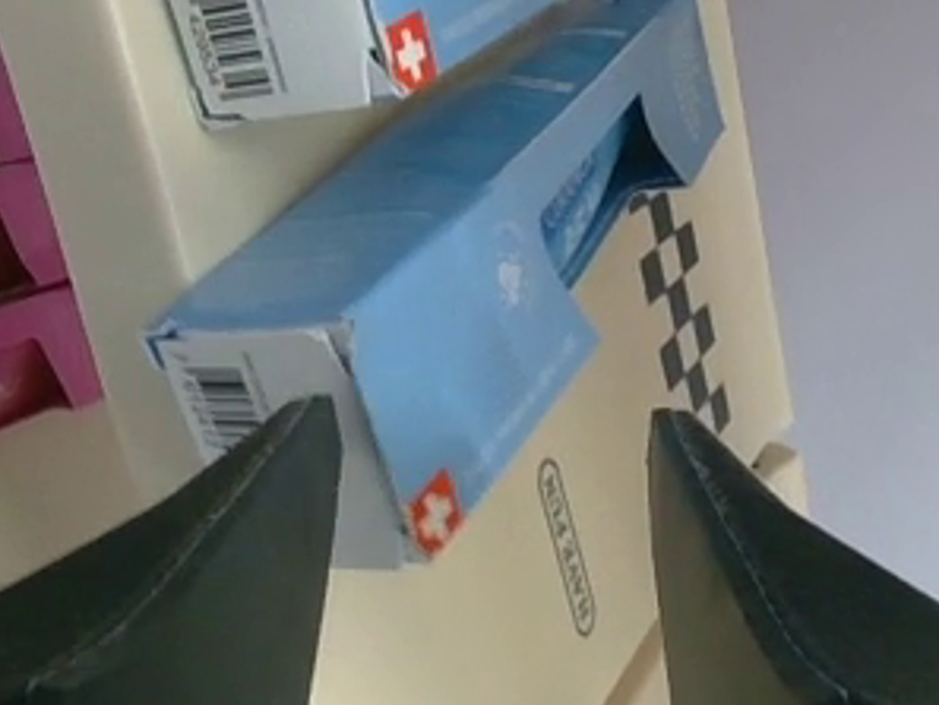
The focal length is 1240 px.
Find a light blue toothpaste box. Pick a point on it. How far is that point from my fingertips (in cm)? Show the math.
Where the fingertips would meet: at (486, 437), depth ~ 14.9 cm
Light blue toothpaste box: at (409, 295), depth ~ 15.9 cm
Forward = object depth - fingertip depth = 15.9 - 14.9 = 1.0 cm
Right of the fingertips ~ -1.0 cm
Down from the fingertips ~ -1.7 cm
Total distance = sqrt(forward**2 + right**2 + down**2) = sqrt(1.0**2 + (-1.0)**2 + (-1.7)**2) = 2.2 cm
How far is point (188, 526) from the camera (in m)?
0.10
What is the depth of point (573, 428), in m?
0.28
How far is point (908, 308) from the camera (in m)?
0.48
